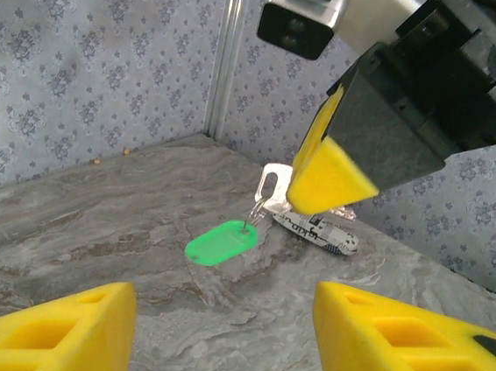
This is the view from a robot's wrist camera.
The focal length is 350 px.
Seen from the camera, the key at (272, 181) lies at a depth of seventeen centimetres.
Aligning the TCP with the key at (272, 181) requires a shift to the right.
